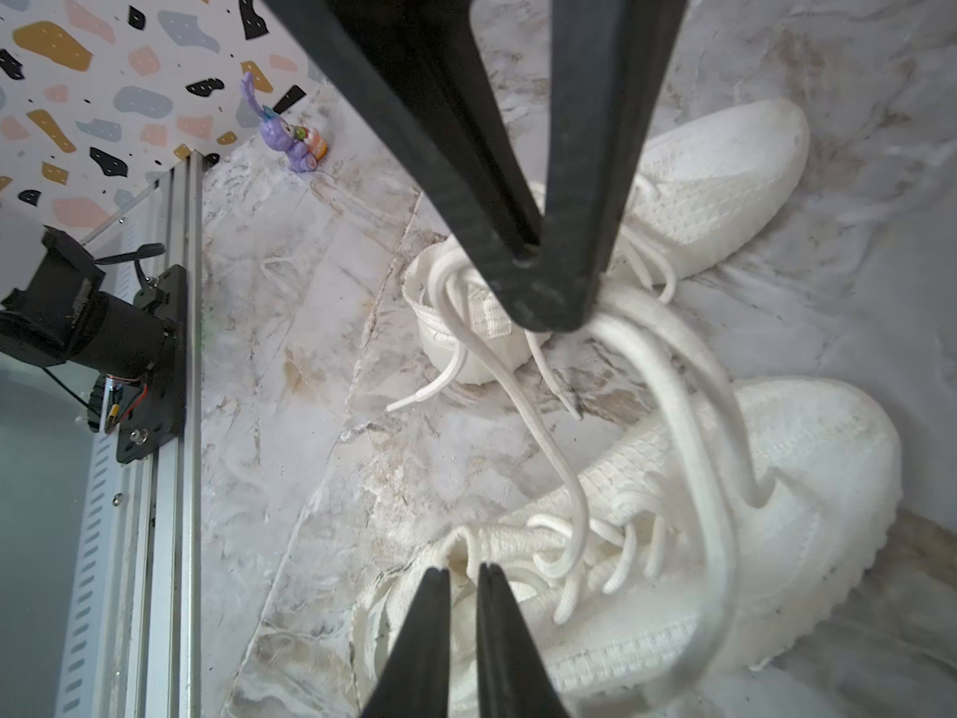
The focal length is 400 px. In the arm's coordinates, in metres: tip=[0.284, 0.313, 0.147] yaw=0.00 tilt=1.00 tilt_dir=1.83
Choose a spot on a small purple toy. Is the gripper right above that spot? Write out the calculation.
Small purple toy: at (279, 133)
Going straight down, the gripper lands at: (529, 585)
Offset right in the picture ≈ -0.229 m
Offset up in the picture ≈ 0.365 m
Picture right, in the arm's axes = (cos(yaw), sin(yaw)) = (cos(0.00), sin(0.00)) = (1.000, 0.000)
Picture up, in the arm's axes = (-sin(yaw), cos(yaw)) = (0.000, 1.000)
Move = offset right × picture right + offset up × picture up = -0.229 × (1.000, 0.000) + 0.365 × (0.000, 1.000) = (-0.229, 0.365) m
Target = tip + move = (0.284, 0.313) + (-0.229, 0.365) = (0.055, 0.678) m
Length of the move = √((-0.229)² + 0.365²) = 0.431 m
Lined up (within 0.02 m)? 0.431 ≥ 0.02, so no
